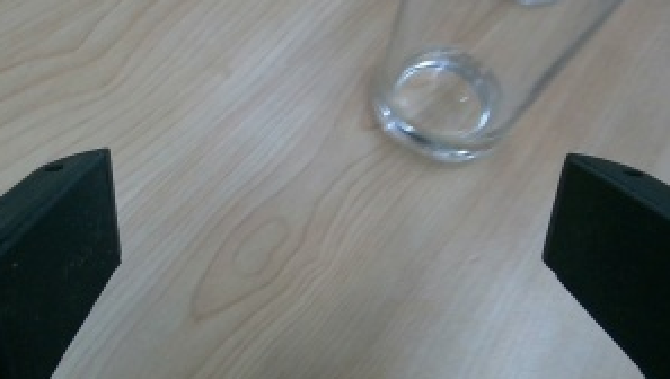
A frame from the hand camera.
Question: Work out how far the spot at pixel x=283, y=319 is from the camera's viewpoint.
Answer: about 16.1 centimetres

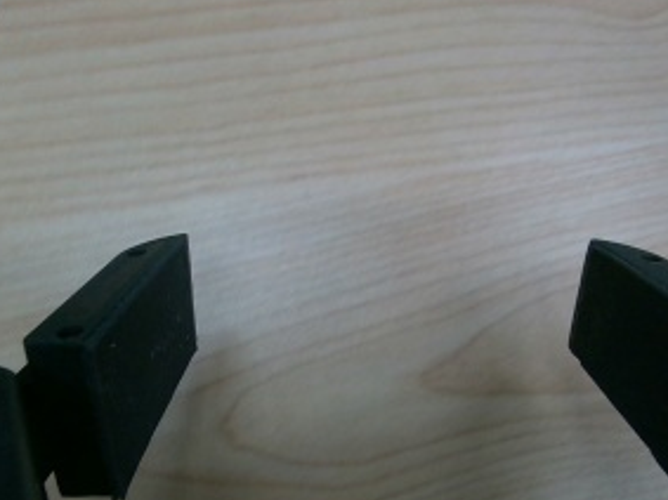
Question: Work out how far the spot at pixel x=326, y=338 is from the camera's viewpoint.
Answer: about 11.4 centimetres

